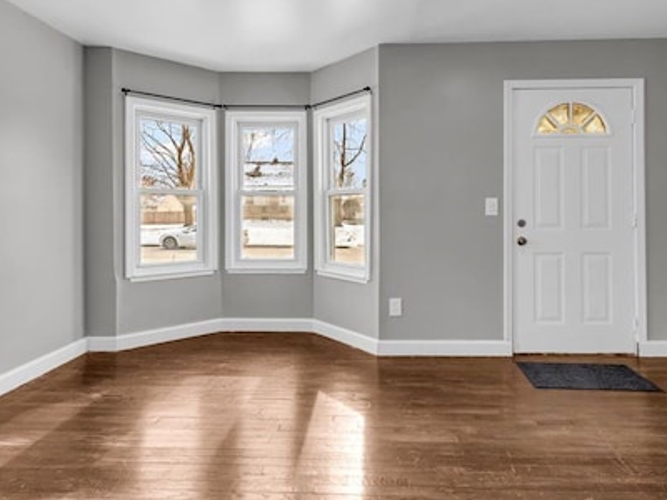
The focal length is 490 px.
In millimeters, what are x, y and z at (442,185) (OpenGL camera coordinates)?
(851, 503, -3751)

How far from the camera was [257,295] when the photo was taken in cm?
464

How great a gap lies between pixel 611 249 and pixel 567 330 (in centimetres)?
71

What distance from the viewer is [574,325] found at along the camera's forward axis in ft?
12.4

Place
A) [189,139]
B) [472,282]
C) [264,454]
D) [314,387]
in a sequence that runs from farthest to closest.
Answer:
[189,139] > [472,282] > [314,387] > [264,454]

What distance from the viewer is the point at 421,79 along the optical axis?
3.70 metres

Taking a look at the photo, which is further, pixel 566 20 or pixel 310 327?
pixel 310 327

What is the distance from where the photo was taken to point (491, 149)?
3697 mm

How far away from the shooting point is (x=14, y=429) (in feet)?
8.82

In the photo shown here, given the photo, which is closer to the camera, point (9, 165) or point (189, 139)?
point (9, 165)

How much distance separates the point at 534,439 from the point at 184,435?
5.65 feet

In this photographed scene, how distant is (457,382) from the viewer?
326cm

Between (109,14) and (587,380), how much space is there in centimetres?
396

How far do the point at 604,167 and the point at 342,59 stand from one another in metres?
2.28

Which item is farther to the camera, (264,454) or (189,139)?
(189,139)

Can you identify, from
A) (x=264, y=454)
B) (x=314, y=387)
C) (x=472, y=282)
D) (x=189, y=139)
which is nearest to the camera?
(x=264, y=454)

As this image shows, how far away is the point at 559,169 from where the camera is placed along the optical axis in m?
3.69

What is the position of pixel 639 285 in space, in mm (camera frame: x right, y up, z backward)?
(2338, -268, -3679)

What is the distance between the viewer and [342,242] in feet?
14.4

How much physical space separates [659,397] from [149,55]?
444 cm

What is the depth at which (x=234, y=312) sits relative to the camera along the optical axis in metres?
4.66

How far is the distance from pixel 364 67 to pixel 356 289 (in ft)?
5.96

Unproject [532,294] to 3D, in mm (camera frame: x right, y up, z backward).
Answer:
(1548, -334, -3779)
